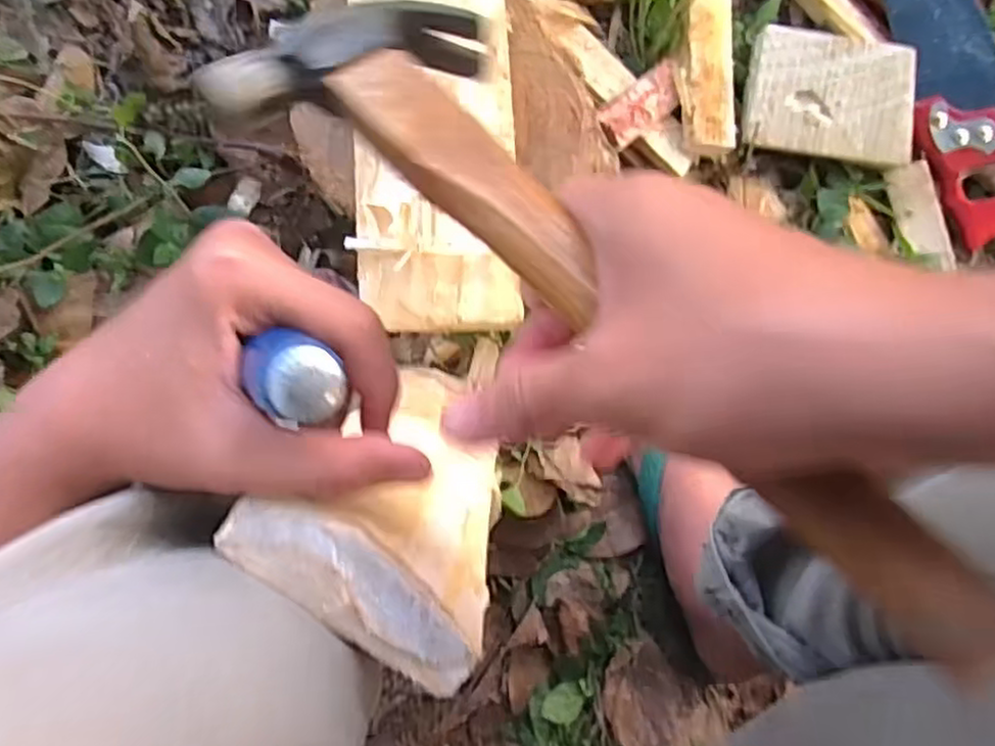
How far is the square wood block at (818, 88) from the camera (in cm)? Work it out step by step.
Edges: (745, 84), (913, 110)
Actual size ≈ 13.6 cm
Apparent size = √((913 − 745)² + (110 − 84)²) = 170 px
Focal length ≈ 720 px
Distance = focal length × actual size ÷ apparent size = 720 × 13.6 ÷ 170 = 57.6 cm
